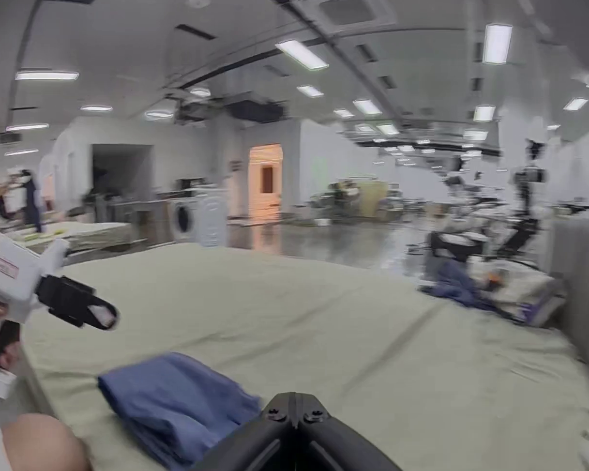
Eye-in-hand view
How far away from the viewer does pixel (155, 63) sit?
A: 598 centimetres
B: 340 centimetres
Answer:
A
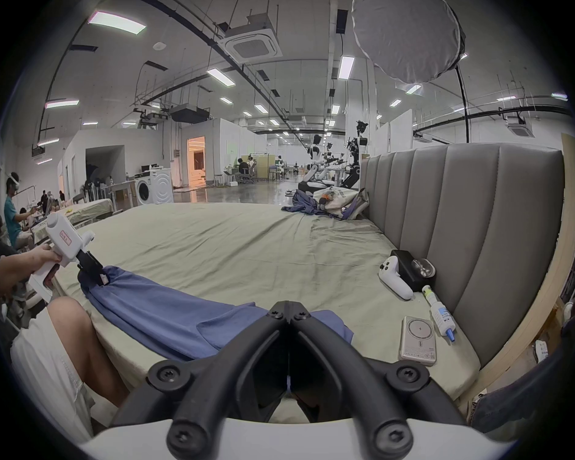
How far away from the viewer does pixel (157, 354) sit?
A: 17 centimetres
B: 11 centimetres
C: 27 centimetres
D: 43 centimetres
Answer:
A
